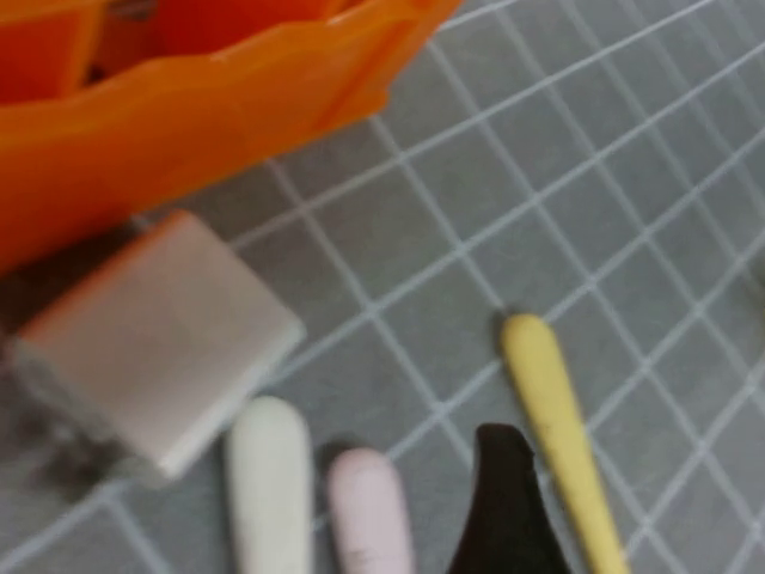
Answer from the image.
Is the white block nearer to the camera than the yellow knife, or the other way round?
Answer:
The white block
How much is the width of the white block?
Answer:
5.7 centimeters
